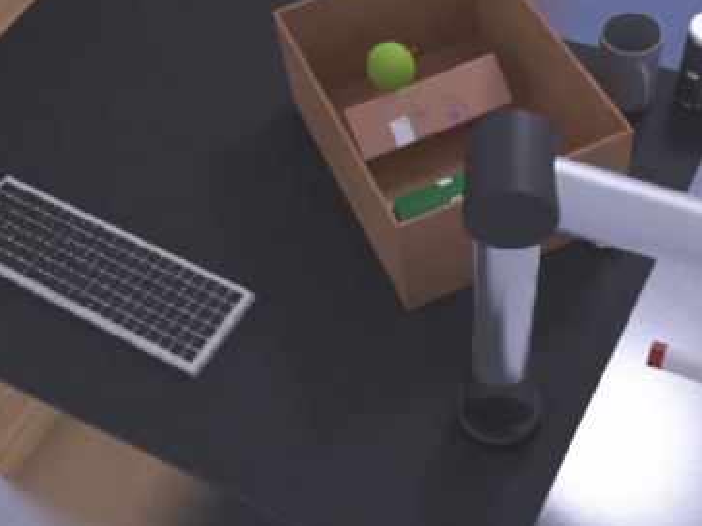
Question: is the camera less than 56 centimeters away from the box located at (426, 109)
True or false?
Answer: False

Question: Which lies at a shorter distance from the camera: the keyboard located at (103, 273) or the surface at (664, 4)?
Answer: The keyboard located at (103, 273)

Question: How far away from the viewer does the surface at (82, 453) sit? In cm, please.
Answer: 201 centimeters

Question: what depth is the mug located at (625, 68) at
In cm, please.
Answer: 128 centimeters

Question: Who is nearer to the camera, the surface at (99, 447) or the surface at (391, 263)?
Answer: The surface at (391, 263)

